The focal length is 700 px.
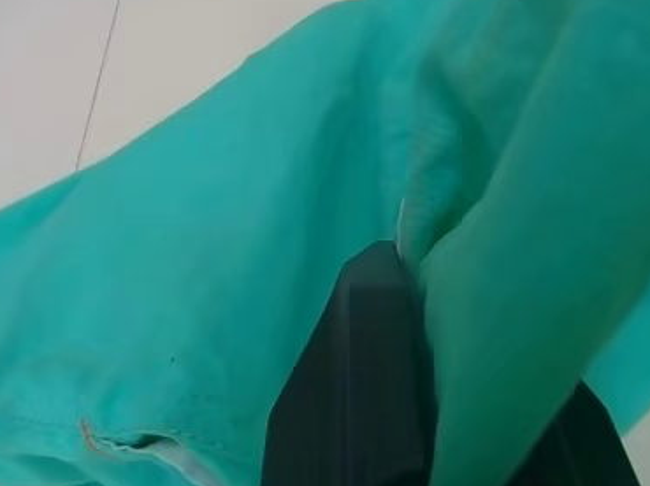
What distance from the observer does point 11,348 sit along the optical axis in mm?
170

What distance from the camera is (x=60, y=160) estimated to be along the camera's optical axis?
9.49 inches

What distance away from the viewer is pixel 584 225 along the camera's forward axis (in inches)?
2.60

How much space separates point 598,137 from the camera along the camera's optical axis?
0.067m

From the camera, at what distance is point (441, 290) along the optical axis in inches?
2.83

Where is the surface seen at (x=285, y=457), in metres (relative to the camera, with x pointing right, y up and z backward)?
(-0.003, -0.019, -0.062)

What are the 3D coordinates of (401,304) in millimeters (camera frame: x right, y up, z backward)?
(8, -6, -72)

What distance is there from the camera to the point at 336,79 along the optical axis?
15.1 cm

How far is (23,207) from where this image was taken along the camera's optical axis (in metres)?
0.204

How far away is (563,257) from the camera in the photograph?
0.215 feet

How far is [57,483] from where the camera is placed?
16.4 cm
